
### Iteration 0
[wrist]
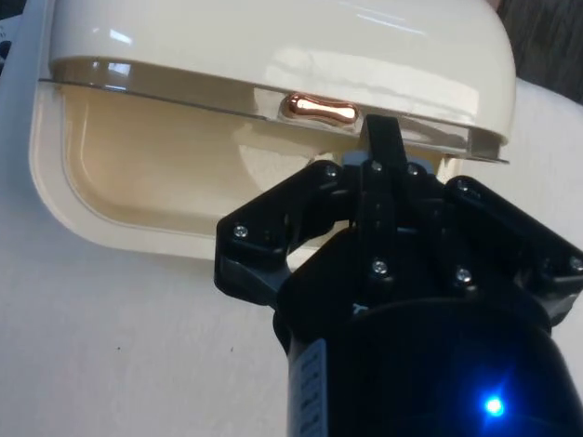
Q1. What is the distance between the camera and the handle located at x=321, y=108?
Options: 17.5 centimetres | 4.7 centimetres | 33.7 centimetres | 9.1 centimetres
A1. 33.7 centimetres

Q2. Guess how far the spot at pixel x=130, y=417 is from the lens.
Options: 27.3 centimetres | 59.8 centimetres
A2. 59.8 centimetres

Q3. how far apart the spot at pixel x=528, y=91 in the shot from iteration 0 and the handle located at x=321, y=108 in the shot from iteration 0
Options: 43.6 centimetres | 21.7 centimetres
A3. 43.6 centimetres

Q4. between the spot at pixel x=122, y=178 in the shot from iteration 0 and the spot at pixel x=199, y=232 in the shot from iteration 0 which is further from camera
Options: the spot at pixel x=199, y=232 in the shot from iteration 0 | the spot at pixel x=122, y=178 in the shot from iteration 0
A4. the spot at pixel x=122, y=178 in the shot from iteration 0


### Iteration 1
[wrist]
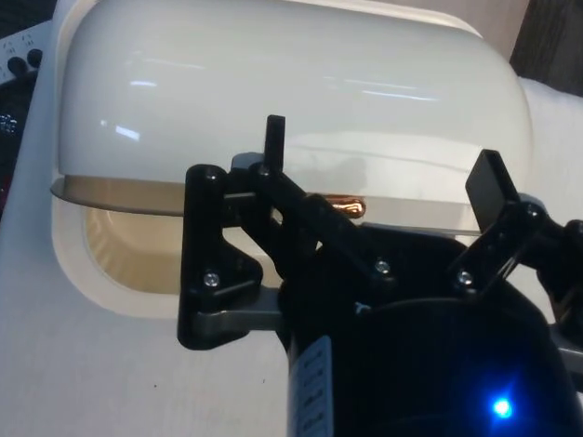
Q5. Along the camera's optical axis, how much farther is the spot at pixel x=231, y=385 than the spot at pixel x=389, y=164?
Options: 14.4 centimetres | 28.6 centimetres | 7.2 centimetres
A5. 28.6 centimetres

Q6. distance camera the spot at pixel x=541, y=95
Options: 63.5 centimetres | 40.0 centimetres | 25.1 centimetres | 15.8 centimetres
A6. 63.5 centimetres

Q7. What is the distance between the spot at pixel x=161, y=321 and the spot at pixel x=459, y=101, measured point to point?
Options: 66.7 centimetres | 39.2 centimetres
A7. 39.2 centimetres

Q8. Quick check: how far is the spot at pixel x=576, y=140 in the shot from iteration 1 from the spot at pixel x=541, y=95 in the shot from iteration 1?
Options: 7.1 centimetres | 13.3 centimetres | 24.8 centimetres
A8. 7.1 centimetres

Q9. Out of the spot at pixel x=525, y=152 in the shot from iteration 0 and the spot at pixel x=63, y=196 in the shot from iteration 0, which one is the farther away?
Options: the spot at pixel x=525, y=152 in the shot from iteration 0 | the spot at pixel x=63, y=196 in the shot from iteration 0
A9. the spot at pixel x=525, y=152 in the shot from iteration 0


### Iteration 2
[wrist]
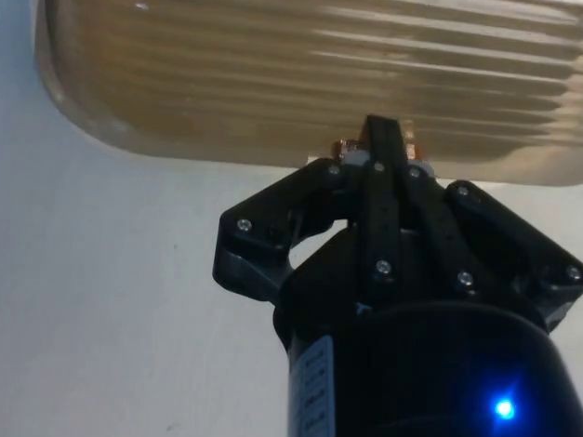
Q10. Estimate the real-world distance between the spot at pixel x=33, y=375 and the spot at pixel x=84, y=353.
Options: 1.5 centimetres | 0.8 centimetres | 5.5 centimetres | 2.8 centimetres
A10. 5.5 centimetres

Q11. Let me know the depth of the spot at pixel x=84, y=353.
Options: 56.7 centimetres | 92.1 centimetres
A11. 56.7 centimetres

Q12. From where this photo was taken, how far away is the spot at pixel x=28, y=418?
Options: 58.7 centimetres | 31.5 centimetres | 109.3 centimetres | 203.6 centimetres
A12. 58.7 centimetres

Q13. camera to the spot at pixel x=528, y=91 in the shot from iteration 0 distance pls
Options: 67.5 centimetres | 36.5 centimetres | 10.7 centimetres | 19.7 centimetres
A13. 67.5 centimetres

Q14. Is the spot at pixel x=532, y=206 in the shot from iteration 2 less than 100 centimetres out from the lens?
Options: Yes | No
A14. Yes

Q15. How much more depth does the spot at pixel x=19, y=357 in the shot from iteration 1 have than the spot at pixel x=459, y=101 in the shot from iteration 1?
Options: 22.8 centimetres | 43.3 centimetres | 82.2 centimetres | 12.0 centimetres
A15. 22.8 centimetres

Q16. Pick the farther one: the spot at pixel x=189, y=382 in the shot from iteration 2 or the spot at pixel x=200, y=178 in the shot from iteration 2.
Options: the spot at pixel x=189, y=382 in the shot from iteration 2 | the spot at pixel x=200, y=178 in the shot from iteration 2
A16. the spot at pixel x=189, y=382 in the shot from iteration 2

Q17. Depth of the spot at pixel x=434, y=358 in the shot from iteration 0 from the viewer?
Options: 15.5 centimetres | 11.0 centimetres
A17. 11.0 centimetres

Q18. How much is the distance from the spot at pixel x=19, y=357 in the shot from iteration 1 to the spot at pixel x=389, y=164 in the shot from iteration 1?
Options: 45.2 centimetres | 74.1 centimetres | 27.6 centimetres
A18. 45.2 centimetres

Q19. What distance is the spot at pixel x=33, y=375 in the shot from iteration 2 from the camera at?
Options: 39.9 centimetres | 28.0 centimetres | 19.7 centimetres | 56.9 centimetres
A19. 56.9 centimetres

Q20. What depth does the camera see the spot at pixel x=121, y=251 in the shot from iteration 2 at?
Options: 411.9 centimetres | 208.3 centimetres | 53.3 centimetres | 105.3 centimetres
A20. 53.3 centimetres

